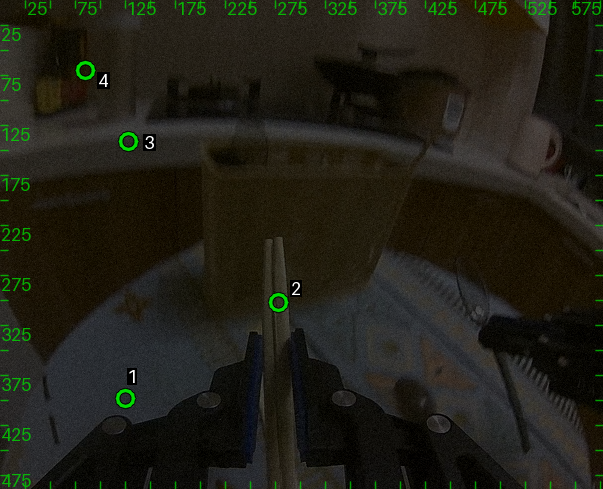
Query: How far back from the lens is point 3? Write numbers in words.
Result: thirty-six centimetres
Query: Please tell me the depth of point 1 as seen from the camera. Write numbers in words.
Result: eighteen centimetres
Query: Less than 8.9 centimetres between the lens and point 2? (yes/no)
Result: no
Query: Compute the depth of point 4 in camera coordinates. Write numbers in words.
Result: fifty-nine centimetres
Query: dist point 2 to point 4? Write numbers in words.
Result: ninety-one centimetres
